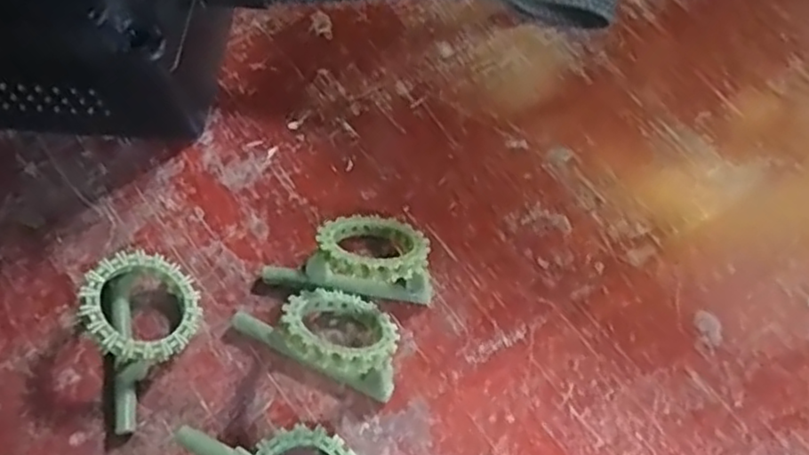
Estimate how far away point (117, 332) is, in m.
0.142
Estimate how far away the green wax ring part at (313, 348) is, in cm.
15.0
